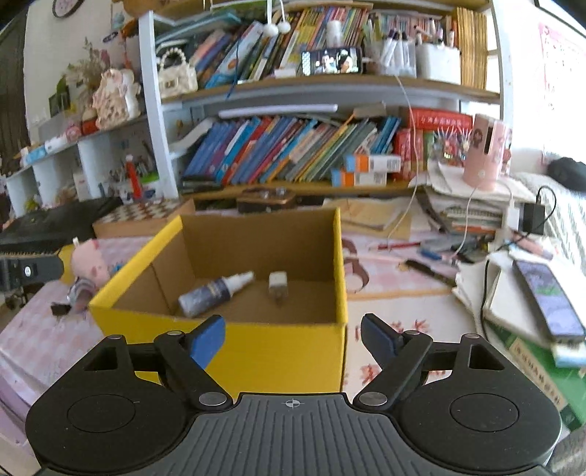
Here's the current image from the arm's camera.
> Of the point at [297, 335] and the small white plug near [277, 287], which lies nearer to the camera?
The point at [297, 335]
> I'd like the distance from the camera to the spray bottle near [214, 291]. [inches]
14.2 in
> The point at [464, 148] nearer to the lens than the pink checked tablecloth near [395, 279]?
No
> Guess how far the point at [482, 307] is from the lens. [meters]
0.272 m
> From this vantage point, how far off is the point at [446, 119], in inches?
24.4 in
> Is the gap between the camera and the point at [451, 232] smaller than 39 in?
Yes
